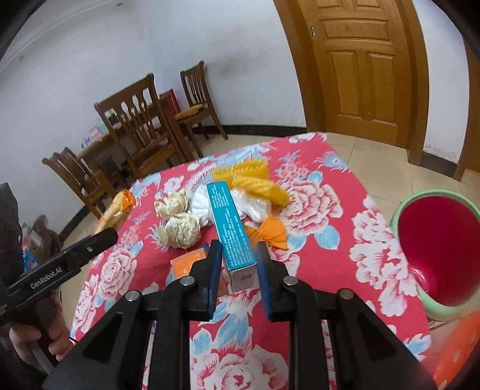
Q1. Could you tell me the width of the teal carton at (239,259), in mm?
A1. 20 mm

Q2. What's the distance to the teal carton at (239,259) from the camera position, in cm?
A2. 11.5 cm

